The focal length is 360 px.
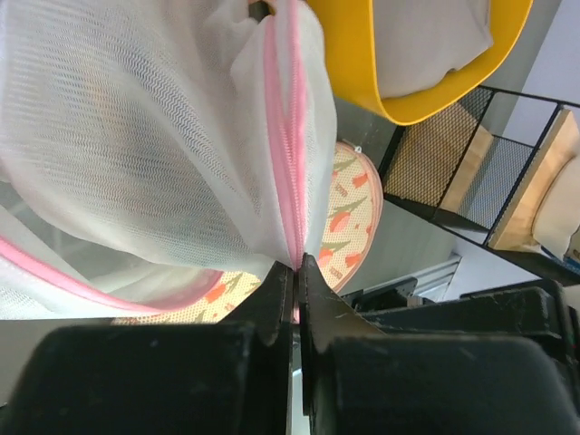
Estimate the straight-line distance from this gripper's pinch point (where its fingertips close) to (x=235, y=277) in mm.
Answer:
208

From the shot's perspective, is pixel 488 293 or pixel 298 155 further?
pixel 488 293

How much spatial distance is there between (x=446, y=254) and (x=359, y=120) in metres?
0.50

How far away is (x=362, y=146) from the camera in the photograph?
1.386ft

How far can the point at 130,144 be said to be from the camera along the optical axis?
0.509 feet

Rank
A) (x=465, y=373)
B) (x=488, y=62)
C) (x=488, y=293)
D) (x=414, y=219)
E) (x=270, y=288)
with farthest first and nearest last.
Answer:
(x=414, y=219) → (x=488, y=62) → (x=488, y=293) → (x=270, y=288) → (x=465, y=373)

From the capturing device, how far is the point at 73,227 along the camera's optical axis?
6.19 inches

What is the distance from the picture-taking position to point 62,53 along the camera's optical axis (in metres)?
0.14

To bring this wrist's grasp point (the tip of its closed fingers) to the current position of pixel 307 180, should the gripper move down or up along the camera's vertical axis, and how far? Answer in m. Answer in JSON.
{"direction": "up", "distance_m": 0.033}

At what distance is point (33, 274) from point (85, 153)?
5.9 cm

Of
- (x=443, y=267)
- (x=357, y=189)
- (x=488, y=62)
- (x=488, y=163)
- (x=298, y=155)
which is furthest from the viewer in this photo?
(x=443, y=267)

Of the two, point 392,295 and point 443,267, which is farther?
point 443,267

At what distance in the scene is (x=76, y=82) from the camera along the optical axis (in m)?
0.14

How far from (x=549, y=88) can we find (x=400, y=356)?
33.38 inches

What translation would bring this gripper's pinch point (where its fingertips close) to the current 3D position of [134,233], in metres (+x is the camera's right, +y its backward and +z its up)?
(-0.074, -0.012, 0.012)

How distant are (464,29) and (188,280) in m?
0.29

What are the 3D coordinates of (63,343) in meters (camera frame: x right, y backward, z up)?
(-0.022, -0.033, -0.012)

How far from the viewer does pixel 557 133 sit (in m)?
0.34

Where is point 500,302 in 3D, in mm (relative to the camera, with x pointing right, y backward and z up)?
(95, -162, -39)

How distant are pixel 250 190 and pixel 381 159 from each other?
1.143 feet

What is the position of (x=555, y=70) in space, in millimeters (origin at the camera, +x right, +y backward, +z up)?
(499, -671, 283)

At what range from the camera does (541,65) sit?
0.68 meters

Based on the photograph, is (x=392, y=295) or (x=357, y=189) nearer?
(x=357, y=189)

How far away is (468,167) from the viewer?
613 millimetres

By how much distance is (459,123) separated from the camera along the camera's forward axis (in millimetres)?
525

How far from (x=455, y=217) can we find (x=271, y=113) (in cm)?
51.5

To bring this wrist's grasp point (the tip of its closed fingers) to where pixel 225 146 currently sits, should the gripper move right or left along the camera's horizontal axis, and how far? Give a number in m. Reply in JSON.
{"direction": "left", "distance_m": 0.031}
